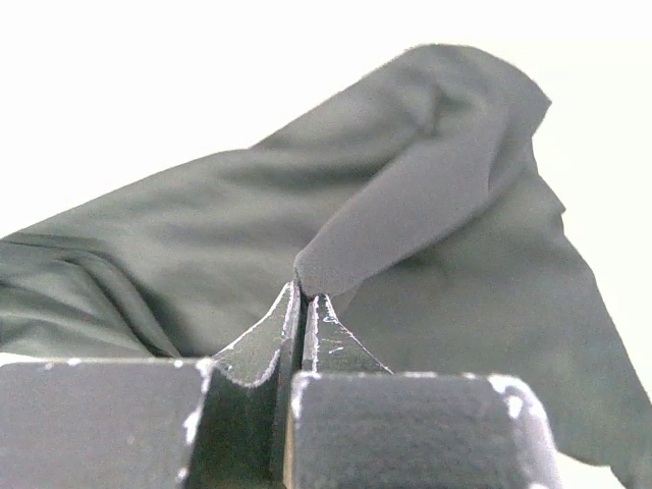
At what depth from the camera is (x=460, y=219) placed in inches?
10.30

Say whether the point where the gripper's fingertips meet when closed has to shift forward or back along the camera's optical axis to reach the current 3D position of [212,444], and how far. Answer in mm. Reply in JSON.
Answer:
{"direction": "back", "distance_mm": 108}

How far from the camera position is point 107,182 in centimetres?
26.9

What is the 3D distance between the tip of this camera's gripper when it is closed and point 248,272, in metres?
0.135

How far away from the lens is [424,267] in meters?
0.268

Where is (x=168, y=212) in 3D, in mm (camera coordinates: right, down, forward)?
(-106, -24, 271)

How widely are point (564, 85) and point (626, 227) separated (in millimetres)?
116

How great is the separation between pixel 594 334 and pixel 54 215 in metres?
0.383

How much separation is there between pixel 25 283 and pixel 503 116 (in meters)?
0.339

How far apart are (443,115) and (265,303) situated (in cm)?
17.4

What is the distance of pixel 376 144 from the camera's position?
265 millimetres

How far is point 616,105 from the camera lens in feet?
0.953

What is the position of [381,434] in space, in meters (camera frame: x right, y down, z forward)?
(0.004, 0.014, 0.030)

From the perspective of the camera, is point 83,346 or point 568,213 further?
point 568,213

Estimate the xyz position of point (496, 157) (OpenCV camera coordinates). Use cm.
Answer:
(11.5, -6.0, 26.5)

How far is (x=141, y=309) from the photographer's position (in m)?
0.268

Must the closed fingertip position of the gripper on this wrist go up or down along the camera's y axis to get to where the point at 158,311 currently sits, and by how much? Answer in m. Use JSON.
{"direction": "down", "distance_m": 0.026}

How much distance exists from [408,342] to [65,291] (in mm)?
236

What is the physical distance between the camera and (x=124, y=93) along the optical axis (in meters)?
0.267

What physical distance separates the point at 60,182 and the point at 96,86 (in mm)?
69

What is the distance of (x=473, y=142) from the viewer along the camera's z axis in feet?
0.840

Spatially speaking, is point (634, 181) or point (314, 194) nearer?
point (314, 194)

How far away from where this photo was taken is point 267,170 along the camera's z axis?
266 mm

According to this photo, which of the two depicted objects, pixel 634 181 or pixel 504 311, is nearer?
pixel 504 311

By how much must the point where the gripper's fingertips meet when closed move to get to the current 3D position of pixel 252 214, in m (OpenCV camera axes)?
(-0.043, -0.040, 0.120)
